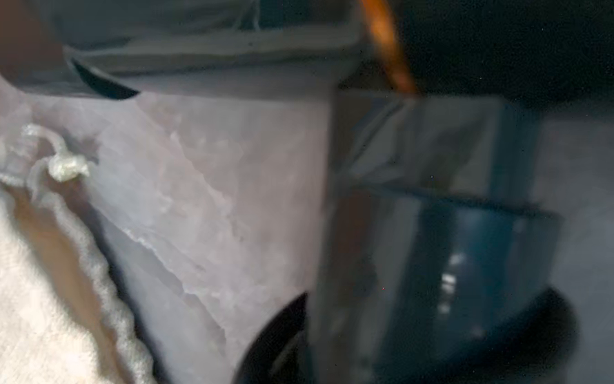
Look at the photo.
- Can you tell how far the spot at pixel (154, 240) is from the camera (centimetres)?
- 14.9 cm
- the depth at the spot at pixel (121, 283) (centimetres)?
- 15.7 cm
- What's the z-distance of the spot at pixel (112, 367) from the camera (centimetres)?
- 13.7 cm
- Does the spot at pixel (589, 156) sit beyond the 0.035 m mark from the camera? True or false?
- true
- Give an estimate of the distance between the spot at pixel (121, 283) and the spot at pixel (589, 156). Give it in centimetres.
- 14.0 cm
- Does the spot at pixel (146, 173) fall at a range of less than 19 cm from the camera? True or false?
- true
